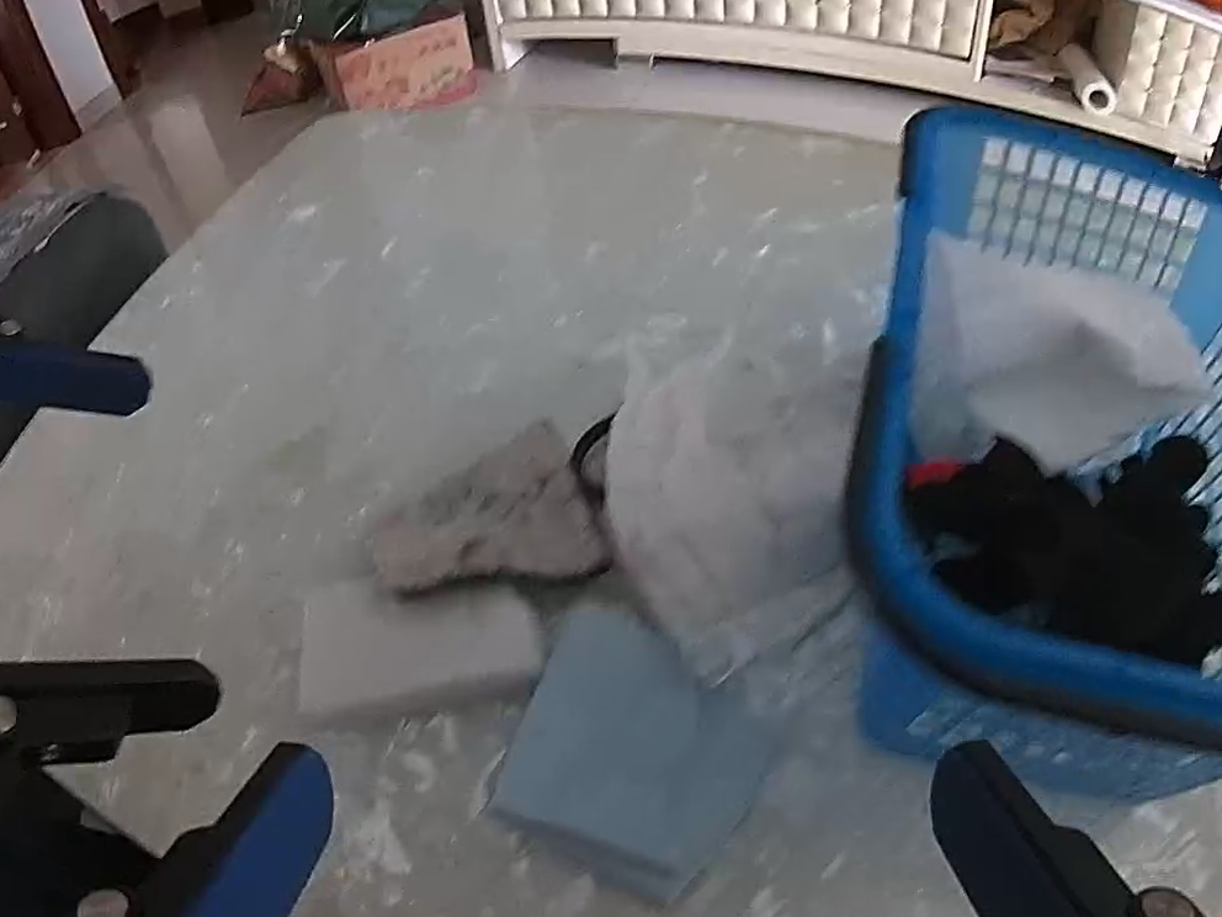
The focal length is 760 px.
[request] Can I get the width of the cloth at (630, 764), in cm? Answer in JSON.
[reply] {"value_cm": 8.8}
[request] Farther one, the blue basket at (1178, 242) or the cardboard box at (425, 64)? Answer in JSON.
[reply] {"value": "cardboard box"}
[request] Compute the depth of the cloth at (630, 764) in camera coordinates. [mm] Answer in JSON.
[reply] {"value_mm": 262}
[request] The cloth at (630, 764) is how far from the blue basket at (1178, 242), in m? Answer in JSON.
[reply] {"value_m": 0.340}
